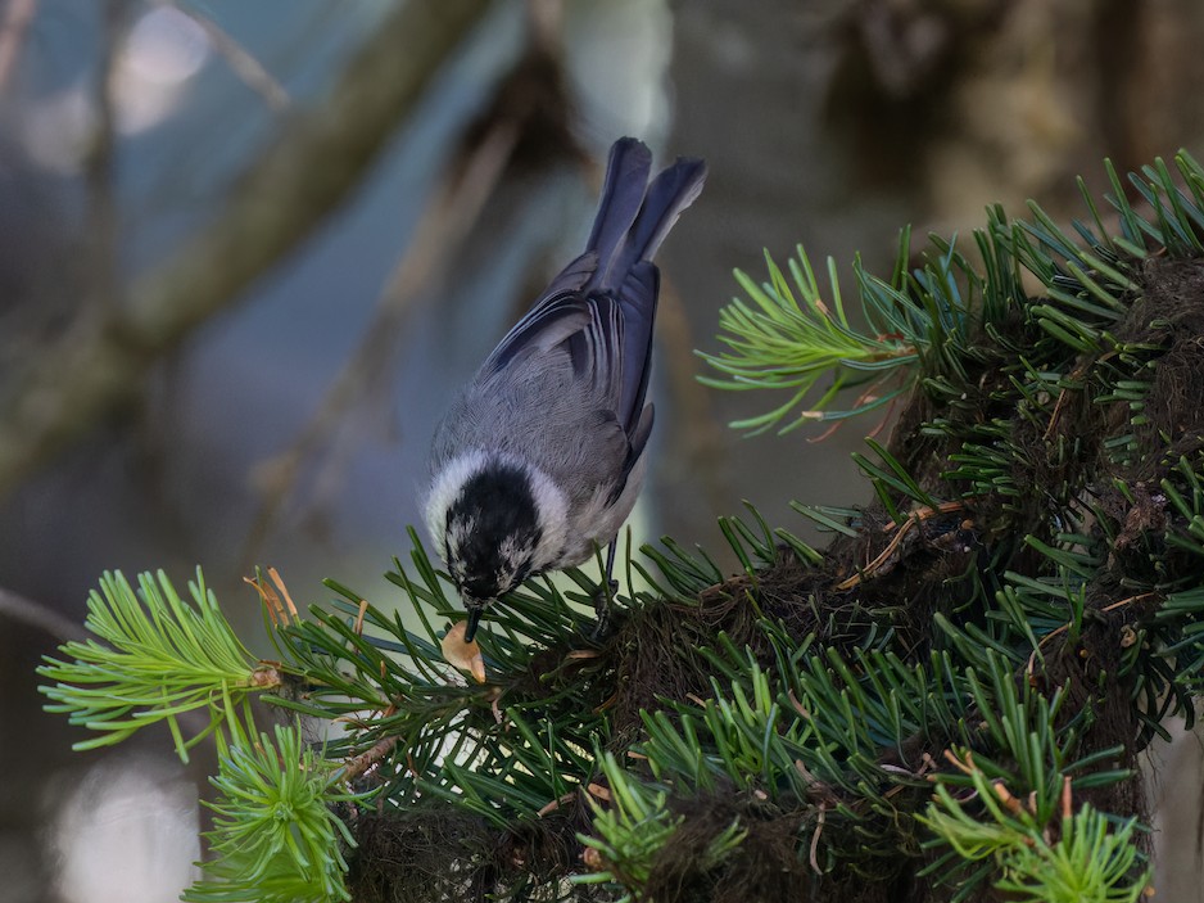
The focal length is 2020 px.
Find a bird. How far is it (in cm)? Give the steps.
Location: (561, 401)
Edges: (469, 641), (677, 161)
Size in the image = √((677 - 469)² + (641 - 161)²) = 523 px
Actual size ≈ 11.8 cm
Distance from the camera = focal length × actual size / size in the image = 2020 × 11.8 / 523 = 45.6 cm
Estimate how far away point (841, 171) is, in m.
0.50
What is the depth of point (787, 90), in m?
0.49
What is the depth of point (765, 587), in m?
0.31
